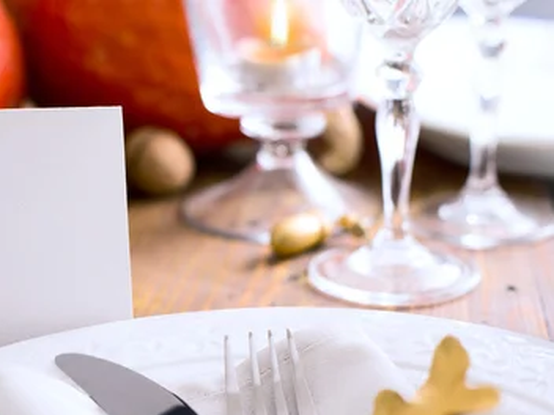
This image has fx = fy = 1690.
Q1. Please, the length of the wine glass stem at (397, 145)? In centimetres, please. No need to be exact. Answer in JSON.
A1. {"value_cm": 7}

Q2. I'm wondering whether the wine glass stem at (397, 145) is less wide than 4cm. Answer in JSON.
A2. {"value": true}

